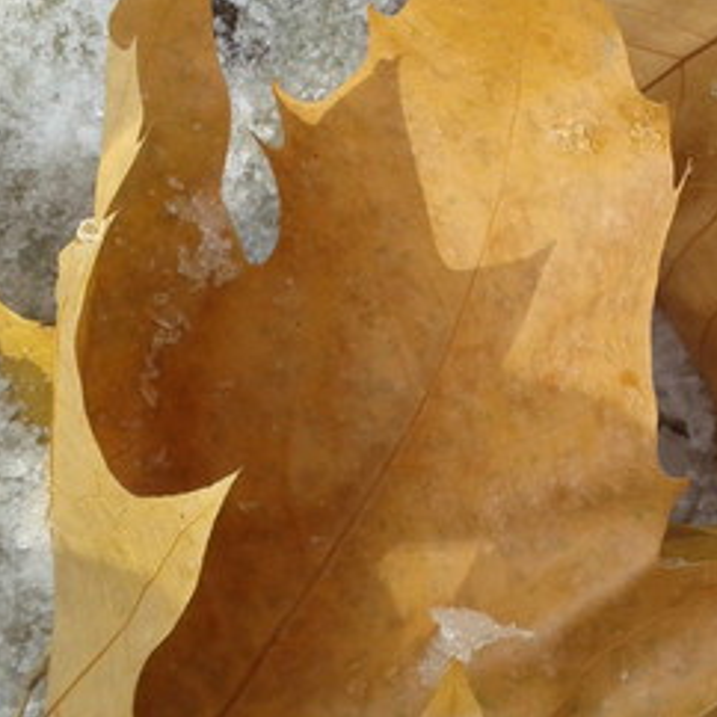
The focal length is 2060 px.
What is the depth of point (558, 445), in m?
0.276
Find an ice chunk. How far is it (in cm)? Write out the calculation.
Pixel: (463, 638)
Edges: (419, 668), (531, 632)
Size in pixels = √((531 - 419)² + (668 - 632)²) = 118 px
Physical size ≈ 1.6 cm
Depth = focal length × physical size / size in pixels = 2060 × 1.6 / 118 = 27.9 cm
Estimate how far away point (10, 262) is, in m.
0.312
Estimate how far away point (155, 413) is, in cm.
27.4
